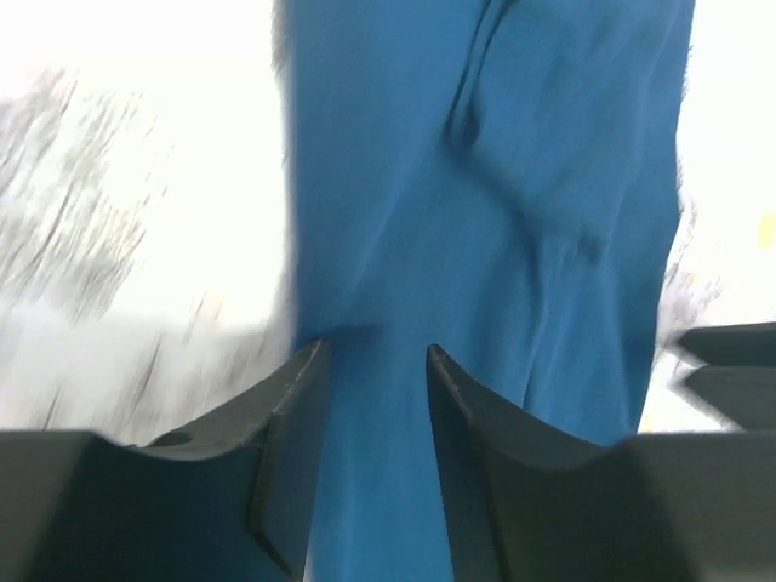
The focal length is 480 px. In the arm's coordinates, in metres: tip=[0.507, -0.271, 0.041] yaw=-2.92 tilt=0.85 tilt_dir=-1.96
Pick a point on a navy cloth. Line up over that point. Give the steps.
Navy cloth: at (483, 154)
Spot straight below the gripper: (356, 343)
Gap right in the picture: about 0.047 m
Gap up in the picture: about 0.062 m
Picture right, in the arm's axes = (cos(yaw), sin(yaw)) = (cos(-2.92), sin(-2.92)) = (-0.976, -0.220)
Picture up, in the arm's axes = (-sin(yaw), cos(yaw)) = (0.220, -0.976)
Move = gap right * picture right + gap up * picture up = 0.047 * (-0.976, -0.220) + 0.062 * (0.220, -0.976) = (-0.032, -0.071) m
Goal = tip + move = (0.507, -0.271) + (-0.032, -0.071) = (0.475, -0.342) m
Distance to move = sqrt((-0.032)^2 + (-0.071)^2) = 0.078 m
Lined up before the move (within 0.02 m)? 0.078 >= 0.02, so no
